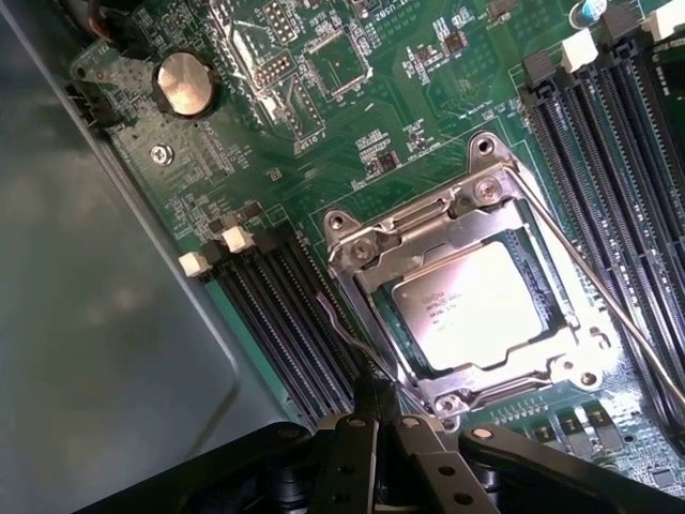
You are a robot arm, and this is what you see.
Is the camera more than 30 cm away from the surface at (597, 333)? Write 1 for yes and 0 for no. 0
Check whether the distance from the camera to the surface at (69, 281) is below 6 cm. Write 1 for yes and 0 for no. 0
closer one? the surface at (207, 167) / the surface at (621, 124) surface at (621, 124)
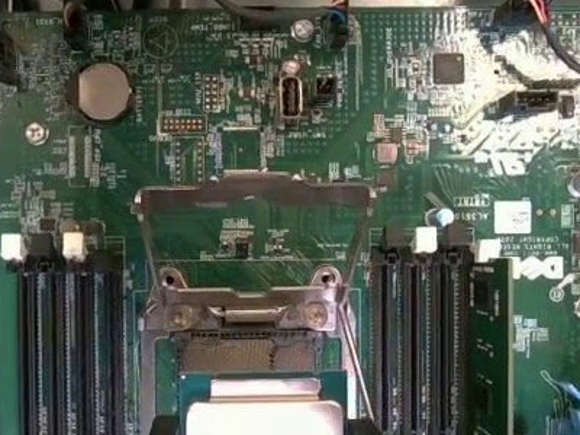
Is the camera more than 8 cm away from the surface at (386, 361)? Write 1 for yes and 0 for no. 1
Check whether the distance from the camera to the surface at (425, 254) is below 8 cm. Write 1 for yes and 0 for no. 0
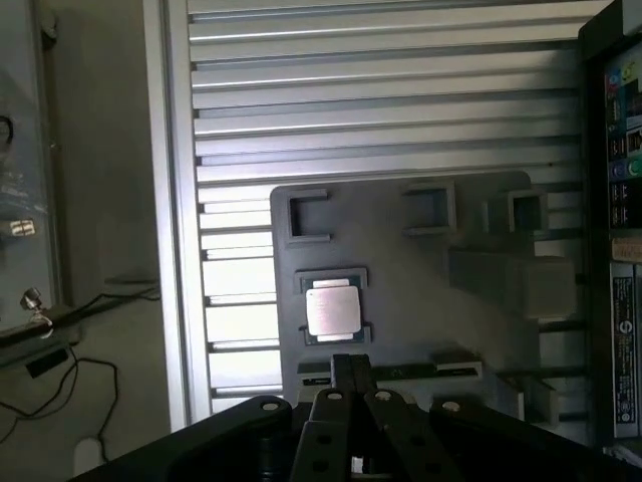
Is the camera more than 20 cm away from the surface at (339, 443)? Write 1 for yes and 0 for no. 0
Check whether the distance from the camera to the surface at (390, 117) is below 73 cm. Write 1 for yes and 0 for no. 1
